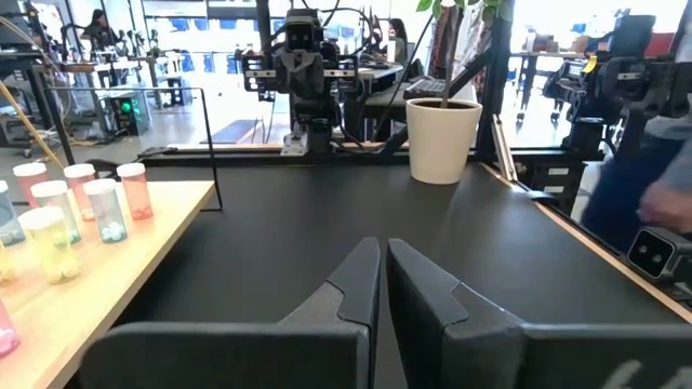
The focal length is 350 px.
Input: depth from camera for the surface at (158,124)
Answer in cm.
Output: 485.3
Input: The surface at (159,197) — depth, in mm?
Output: 464
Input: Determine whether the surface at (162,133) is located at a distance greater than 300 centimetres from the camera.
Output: Yes
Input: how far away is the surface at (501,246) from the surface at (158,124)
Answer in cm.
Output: 536.2
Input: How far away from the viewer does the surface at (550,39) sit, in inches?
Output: 121.3
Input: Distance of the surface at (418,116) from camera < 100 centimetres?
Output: Yes
